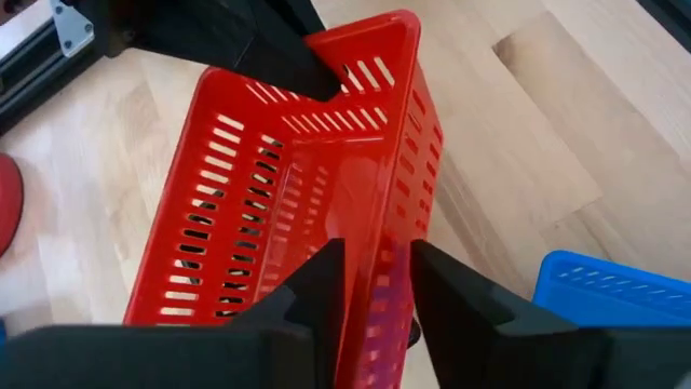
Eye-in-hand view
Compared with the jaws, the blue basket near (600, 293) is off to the right.
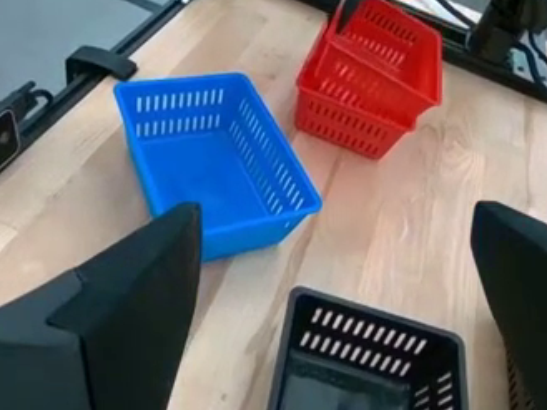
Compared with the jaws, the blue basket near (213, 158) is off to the left.
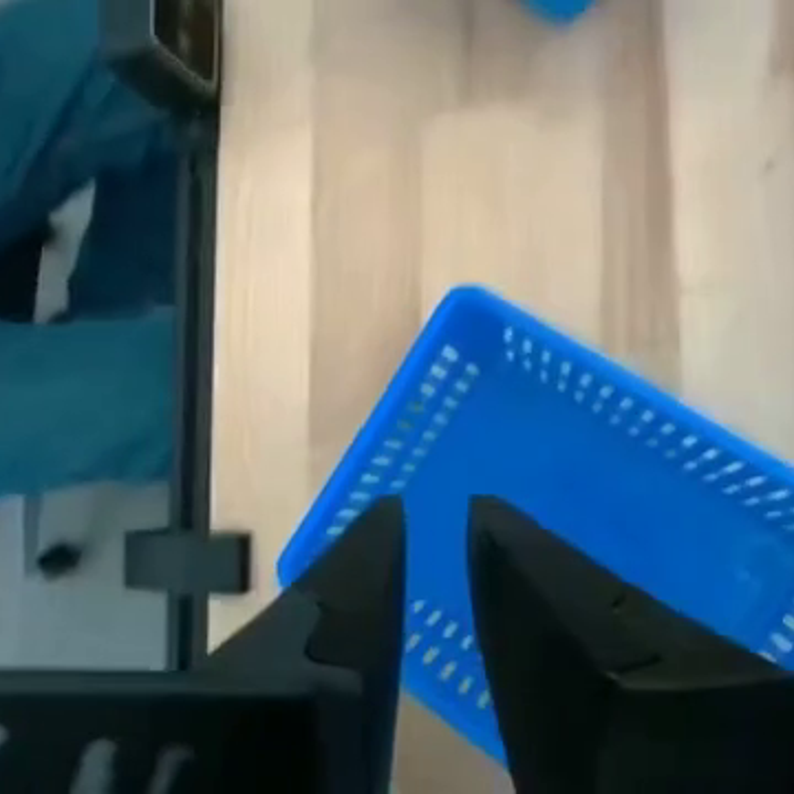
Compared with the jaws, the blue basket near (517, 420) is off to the right.
